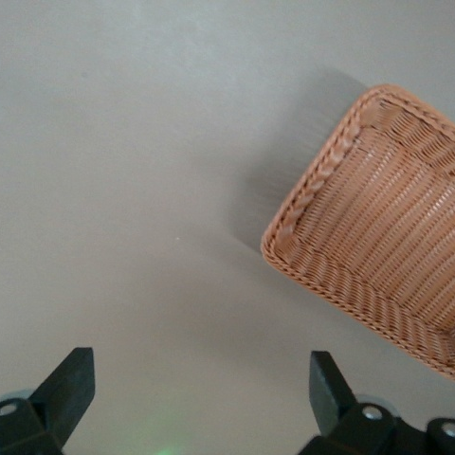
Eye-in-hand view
What's the lateral misalignment of the brown basket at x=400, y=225 relative to the jaws (m)?
Answer:
0.241 m right.
How far must you still advance to be level with the brown basket (m)?
Answer:
Approximately 0.325 m.
